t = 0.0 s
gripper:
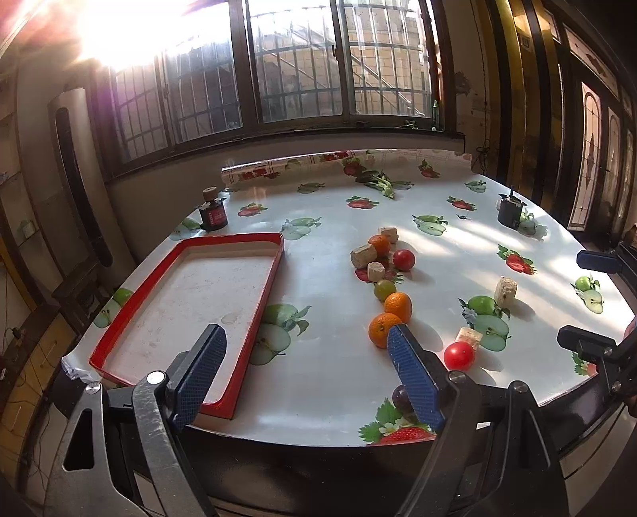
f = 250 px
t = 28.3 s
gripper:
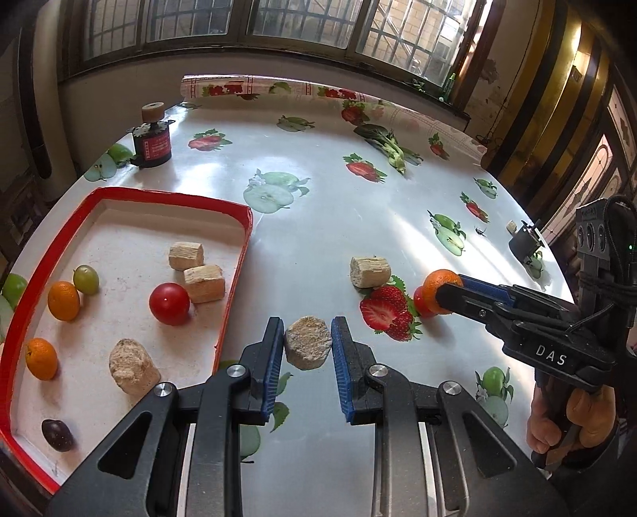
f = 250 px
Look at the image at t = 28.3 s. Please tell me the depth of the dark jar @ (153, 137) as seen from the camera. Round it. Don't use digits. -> twenty-six centimetres
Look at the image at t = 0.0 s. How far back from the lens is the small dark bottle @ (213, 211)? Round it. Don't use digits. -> fifty centimetres
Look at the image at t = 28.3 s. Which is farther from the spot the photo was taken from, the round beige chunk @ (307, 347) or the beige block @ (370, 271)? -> the beige block
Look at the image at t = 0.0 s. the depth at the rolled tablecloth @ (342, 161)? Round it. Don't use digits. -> seventy-four centimetres
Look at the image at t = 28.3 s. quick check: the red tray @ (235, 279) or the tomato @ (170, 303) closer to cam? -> the tomato
